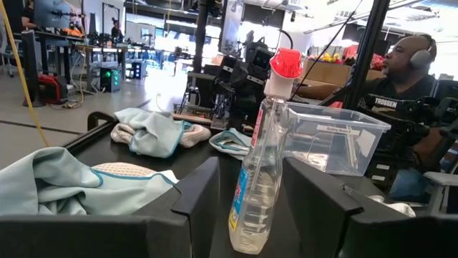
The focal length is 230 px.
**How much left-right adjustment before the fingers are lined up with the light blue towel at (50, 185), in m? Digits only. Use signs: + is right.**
-0.256

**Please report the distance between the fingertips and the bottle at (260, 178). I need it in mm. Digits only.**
172

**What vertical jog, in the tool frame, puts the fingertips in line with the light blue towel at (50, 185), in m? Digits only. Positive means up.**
-0.120

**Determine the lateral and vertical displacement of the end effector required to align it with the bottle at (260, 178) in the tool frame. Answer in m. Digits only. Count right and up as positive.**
0.024, -0.091

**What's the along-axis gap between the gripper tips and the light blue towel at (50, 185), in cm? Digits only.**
17.0

